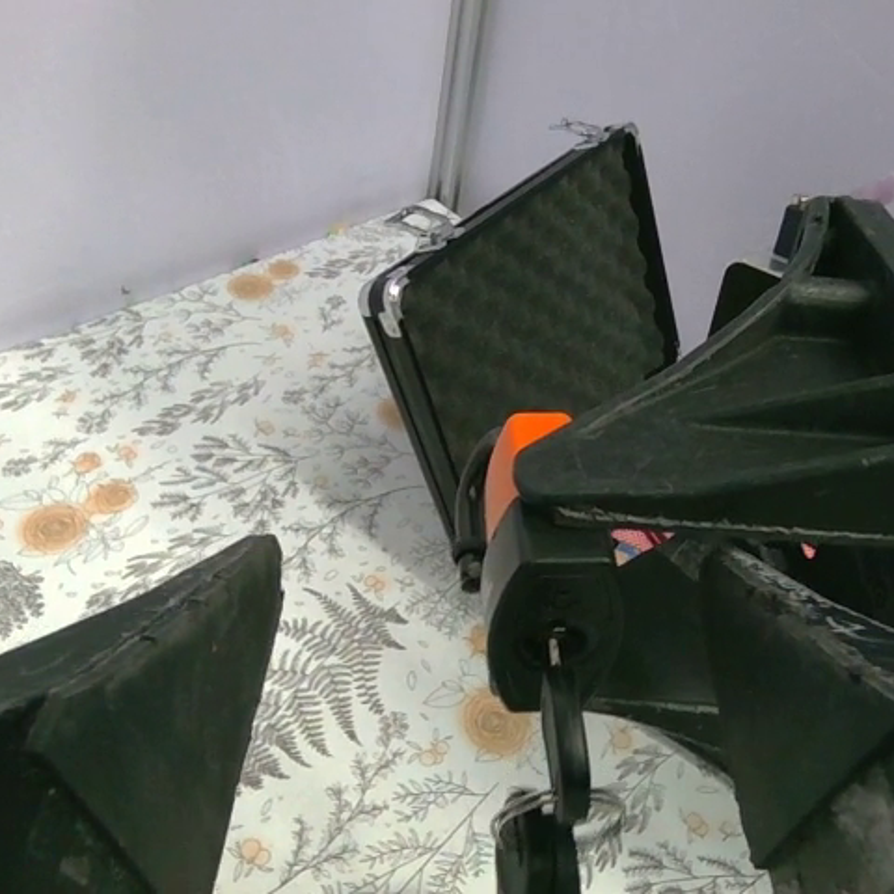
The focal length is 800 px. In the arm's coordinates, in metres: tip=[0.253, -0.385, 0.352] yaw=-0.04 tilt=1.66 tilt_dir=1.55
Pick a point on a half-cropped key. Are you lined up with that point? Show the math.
Half-cropped key: at (537, 859)
Spot straight below the gripper: (483, 556)
Error right in the picture ≈ 0.012 m
Error up in the picture ≈ -0.049 m
Picture right, in the arm's axes = (cos(yaw), sin(yaw)) = (cos(-0.04), sin(-0.04)) = (0.999, -0.040)
Picture up, in the arm's axes = (-sin(yaw), cos(yaw)) = (0.040, 0.999)
Move = error right × picture right + error up × picture up = 0.012 × (0.999, -0.040) + (-0.049) × (0.040, 0.999) = (0.010, -0.049) m
New position = tip + move = (0.253, -0.385) + (0.010, -0.049) = (0.263, -0.434) m
Length of the move = √(0.010² + (-0.049)²) = 0.050 m
Lined up (within 0.02 m)? 0.050 ≥ 0.02, so no
